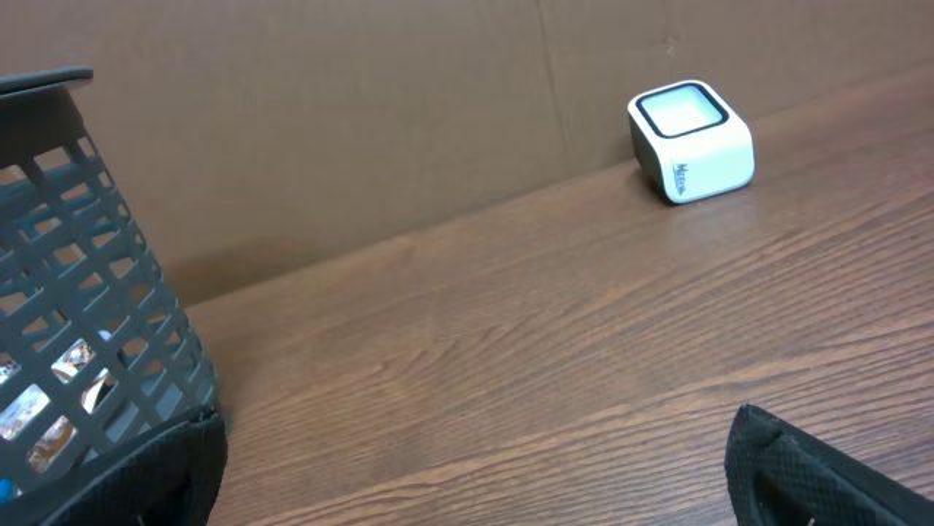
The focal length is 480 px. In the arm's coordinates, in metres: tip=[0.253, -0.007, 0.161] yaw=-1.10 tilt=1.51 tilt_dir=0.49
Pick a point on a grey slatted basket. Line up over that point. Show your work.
Grey slatted basket: pixel (80, 292)
Where the gripper would land: below the picture
Gap right in the picture: about -0.239 m
Gap up in the picture: about 0.163 m
Picture right, in the arm's axes = (cos(yaw), sin(yaw)) = (cos(-1.10), sin(-1.10)) = (0.454, -0.891)
Picture up, in the arm's axes = (-sin(yaw), cos(yaw)) = (0.891, 0.454)
Move = gap right * picture right + gap up * picture up = -0.239 * (0.454, -0.891) + 0.163 * (0.891, 0.454) = (0.037, 0.287) m
Target = tip + move = (0.253, -0.007) + (0.037, 0.287) = (0.290, 0.280) m
Distance to move = sqrt(0.037^2 + 0.287^2) = 0.289 m
Lined up before moving (within 0.02 m)? 0.289 >= 0.02, so no
